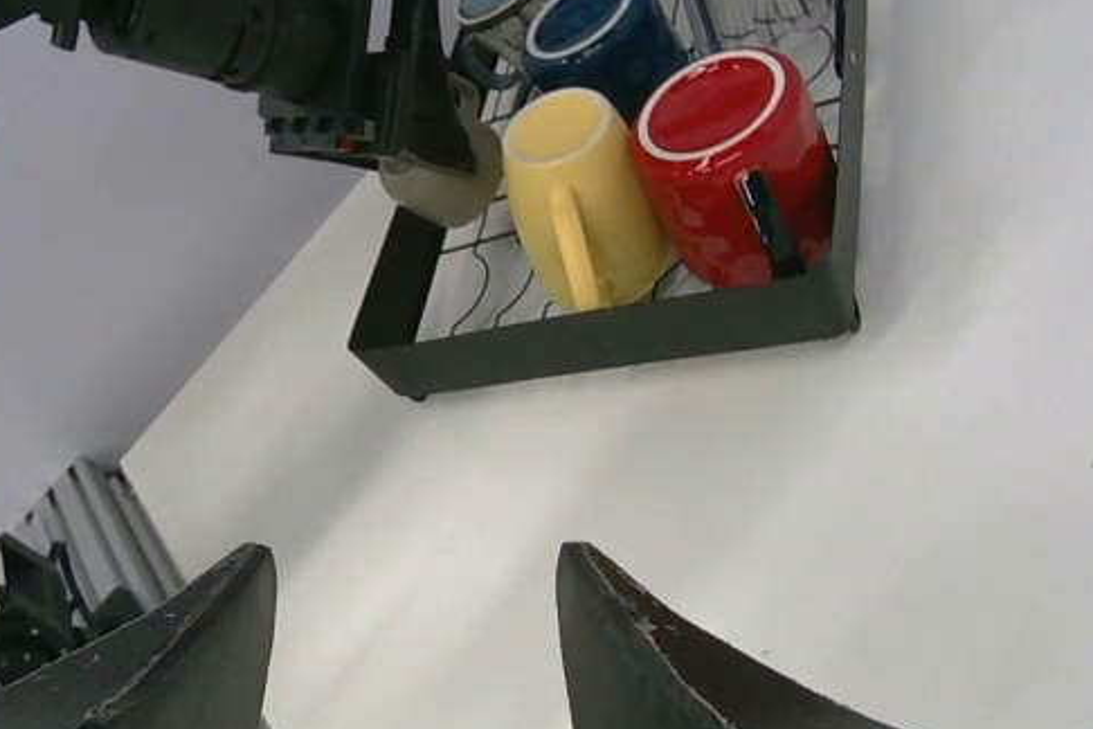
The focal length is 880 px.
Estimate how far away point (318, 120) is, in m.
0.442
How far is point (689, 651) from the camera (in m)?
0.097
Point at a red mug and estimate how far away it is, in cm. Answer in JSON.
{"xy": [734, 118], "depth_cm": 40.1}
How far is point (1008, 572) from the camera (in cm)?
34.5
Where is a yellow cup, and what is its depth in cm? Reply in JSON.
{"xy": [594, 239], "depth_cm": 45.8}
